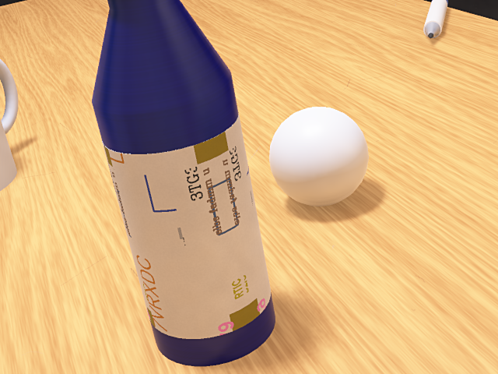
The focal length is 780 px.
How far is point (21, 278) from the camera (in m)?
0.44
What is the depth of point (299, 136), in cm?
42.5
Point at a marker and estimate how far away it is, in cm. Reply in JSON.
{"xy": [435, 18], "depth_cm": 70.7}
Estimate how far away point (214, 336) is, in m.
0.33
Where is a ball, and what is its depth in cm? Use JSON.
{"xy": [318, 156], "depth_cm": 42.0}
